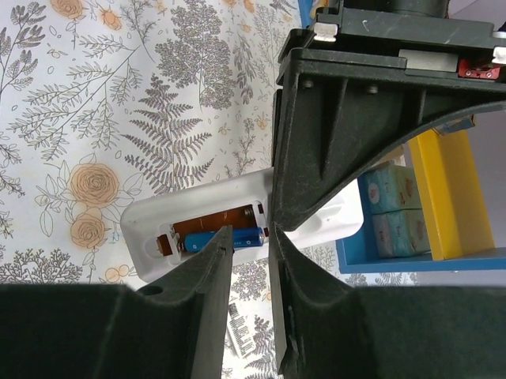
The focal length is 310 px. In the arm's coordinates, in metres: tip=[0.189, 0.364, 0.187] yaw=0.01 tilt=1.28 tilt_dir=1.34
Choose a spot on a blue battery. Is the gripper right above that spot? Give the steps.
Blue battery: at (248, 237)
Where the gripper would land: (234, 236)
Offset right in the image ~ 0.007 m
Offset up in the image ~ 0.000 m
Image right, in the arm's axes = (cos(yaw), sin(yaw)) = (cos(0.01), sin(0.01)) = (1.000, 0.010)
Image up, in the arm's axes = (-sin(yaw), cos(yaw)) = (-0.010, 1.000)
Move = offset right * image right + offset up * image up = 0.007 * (1.000, 0.010) + 0.000 * (-0.010, 1.000) = (0.007, 0.000) m
Goal = tip + move = (0.189, 0.364) + (0.007, 0.000) = (0.196, 0.364) m
Length of the move = sqrt(0.007**2 + 0.000**2) = 0.007 m
Lined up (within 0.02 m)? 0.007 < 0.02, so yes
